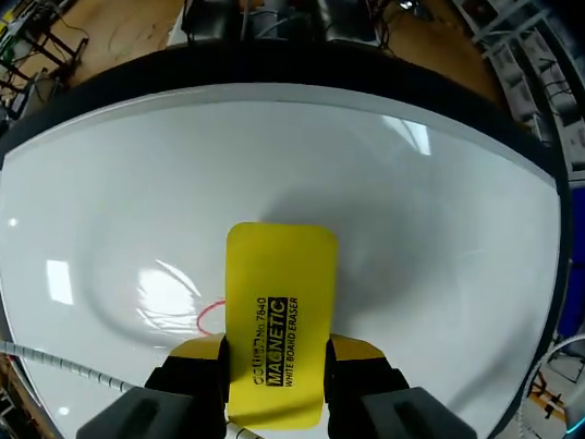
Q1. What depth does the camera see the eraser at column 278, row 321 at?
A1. 0.085 meters.

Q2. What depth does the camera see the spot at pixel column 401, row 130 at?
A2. 0.149 meters.

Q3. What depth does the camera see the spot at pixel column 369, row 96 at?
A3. 0.148 meters.

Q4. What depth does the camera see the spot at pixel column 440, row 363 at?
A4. 0.149 meters.

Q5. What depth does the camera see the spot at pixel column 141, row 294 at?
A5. 0.130 meters.

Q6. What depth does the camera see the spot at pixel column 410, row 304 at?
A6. 0.146 meters.

